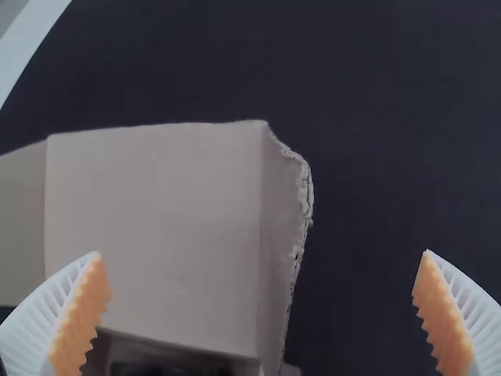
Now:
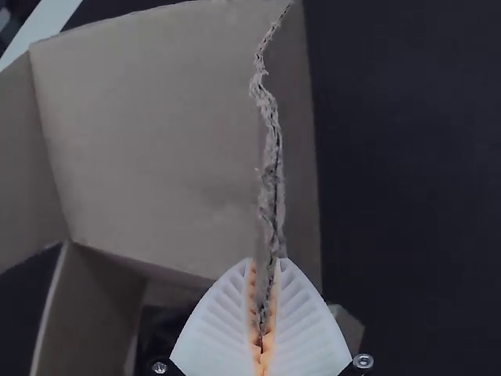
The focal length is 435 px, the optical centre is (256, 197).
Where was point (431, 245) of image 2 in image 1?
[354, 296]
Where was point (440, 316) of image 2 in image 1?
[366, 355]
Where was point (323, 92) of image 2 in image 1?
hidden
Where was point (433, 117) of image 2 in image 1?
[351, 180]
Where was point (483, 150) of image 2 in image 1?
[399, 206]
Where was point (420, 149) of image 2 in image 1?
[340, 211]
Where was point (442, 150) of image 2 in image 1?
[361, 211]
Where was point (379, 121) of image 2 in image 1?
hidden
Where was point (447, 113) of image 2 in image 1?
[365, 176]
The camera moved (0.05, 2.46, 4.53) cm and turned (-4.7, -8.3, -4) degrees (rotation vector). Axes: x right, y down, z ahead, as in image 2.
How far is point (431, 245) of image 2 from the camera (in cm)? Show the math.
Same point in image 1: (354, 296)
Lens distortion: too large to triangulate
Depth by eye ≈ 25.7 cm
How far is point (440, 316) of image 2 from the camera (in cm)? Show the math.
Same point in image 1: (366, 355)
Lens distortion: too large to triangulate
Depth by eye ≈ 23.5 cm
